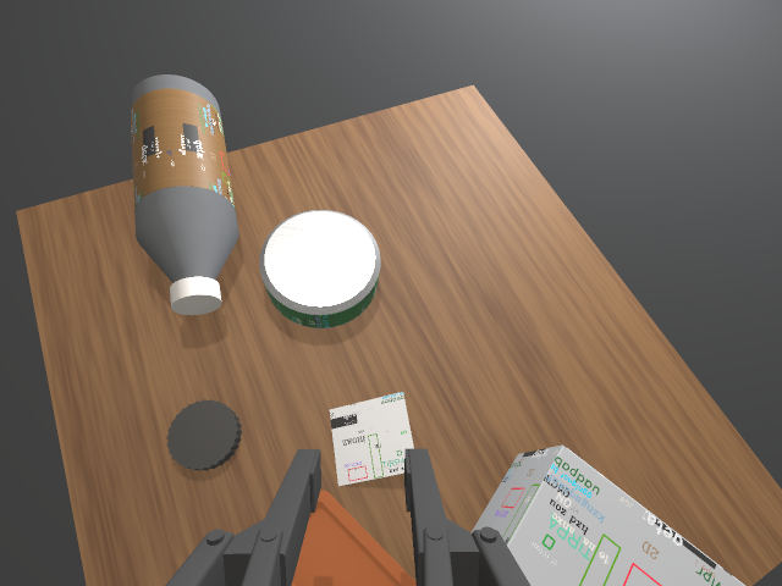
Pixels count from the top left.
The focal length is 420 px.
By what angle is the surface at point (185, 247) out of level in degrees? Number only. 30
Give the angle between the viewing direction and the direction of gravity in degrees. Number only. 26
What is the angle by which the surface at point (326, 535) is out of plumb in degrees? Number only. 90
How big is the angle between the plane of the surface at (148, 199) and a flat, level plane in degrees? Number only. 29
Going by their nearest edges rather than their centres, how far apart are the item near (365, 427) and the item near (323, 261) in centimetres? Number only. 5.7
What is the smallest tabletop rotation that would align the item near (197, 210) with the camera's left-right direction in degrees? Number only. 74
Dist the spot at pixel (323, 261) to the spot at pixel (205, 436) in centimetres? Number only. 13.3
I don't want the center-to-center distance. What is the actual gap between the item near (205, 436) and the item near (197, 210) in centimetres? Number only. 5.7
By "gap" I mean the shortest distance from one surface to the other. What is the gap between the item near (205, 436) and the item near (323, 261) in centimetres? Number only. 7.1
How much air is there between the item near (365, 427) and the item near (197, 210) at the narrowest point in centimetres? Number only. 10.1
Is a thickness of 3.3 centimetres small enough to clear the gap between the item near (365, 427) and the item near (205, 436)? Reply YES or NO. YES
